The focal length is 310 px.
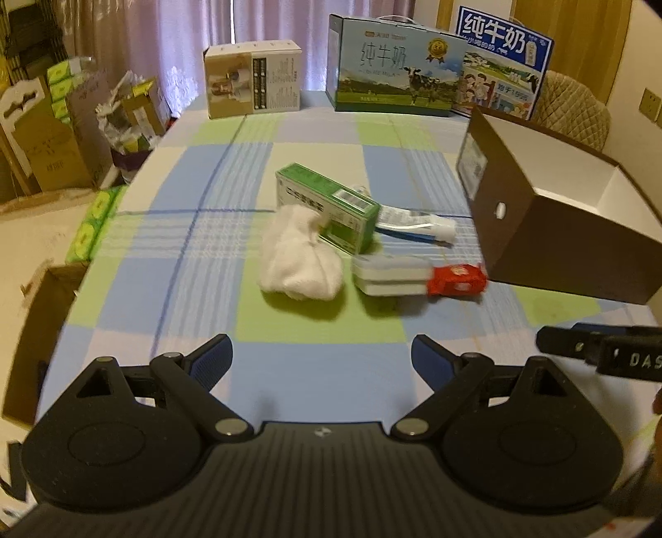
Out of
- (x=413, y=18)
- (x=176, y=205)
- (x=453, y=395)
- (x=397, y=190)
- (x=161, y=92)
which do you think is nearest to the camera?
(x=453, y=395)

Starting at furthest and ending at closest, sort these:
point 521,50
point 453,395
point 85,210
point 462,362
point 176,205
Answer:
point 85,210
point 521,50
point 176,205
point 462,362
point 453,395

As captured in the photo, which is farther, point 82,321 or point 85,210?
point 85,210

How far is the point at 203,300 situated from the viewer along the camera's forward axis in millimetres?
276

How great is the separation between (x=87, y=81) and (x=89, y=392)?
4.158ft

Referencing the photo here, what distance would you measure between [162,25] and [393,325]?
166.3 cm

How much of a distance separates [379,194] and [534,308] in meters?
0.245

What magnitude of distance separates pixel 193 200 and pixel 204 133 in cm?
20.3

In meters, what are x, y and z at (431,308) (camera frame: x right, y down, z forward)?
(0.105, 0.043, 0.283)

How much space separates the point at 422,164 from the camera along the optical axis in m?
0.462

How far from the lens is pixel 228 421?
6.1 cm

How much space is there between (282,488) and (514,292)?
340 mm

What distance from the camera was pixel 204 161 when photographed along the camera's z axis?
0.435 m

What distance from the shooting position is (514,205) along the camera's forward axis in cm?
26.1

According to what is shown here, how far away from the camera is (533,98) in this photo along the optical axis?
513 millimetres

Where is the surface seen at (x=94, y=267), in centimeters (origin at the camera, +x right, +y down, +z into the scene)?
(-26.7, 0.3, 28.9)

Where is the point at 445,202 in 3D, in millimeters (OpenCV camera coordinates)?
(169, -86, 399)

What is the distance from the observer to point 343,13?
1.102 meters

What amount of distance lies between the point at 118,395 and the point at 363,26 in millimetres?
620

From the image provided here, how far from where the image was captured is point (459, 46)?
18.92 inches

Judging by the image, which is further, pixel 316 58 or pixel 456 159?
pixel 316 58

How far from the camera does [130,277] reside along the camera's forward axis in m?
0.286

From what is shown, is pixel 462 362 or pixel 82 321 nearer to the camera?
pixel 462 362
